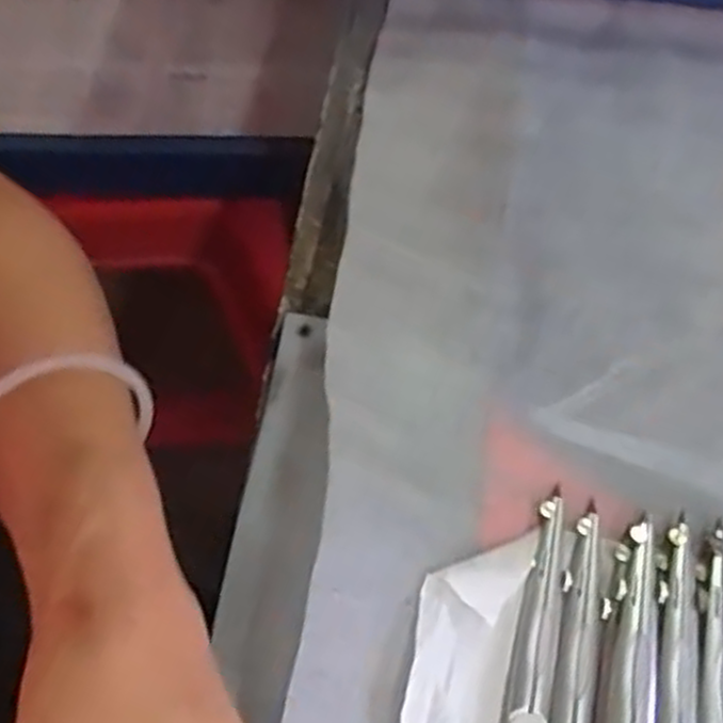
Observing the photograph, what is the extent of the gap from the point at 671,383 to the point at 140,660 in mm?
262

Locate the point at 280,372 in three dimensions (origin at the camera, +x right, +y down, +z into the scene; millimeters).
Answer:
(-36, 5, 361)

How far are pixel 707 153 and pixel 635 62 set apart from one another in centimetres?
7.2

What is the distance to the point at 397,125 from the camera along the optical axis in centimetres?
42.4

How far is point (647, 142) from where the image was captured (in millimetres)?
422

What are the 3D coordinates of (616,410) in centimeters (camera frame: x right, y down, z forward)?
(11.1, 2.1, 35.7)

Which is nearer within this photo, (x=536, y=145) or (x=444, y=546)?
(x=444, y=546)

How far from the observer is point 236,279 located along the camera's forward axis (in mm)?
708

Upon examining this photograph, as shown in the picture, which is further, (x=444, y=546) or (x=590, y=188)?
(x=590, y=188)

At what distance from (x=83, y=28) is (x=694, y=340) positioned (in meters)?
0.587

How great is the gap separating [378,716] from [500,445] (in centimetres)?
11.9

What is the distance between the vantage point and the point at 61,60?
2.239 ft

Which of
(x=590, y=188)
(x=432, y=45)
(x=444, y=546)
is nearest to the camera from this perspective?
(x=444, y=546)

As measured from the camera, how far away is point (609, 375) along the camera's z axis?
0.363 metres

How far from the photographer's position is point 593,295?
0.381 metres

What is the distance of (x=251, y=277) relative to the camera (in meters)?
0.712

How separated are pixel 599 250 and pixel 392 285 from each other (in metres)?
0.105

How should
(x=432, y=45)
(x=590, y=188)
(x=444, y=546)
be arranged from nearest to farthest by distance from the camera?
(x=444, y=546) < (x=590, y=188) < (x=432, y=45)

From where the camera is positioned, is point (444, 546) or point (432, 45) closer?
point (444, 546)

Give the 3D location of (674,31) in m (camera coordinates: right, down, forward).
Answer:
(0.175, -0.185, 0.463)

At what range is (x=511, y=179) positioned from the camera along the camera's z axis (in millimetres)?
411

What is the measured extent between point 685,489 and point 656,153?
17.7cm

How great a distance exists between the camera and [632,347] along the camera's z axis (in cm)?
37.0
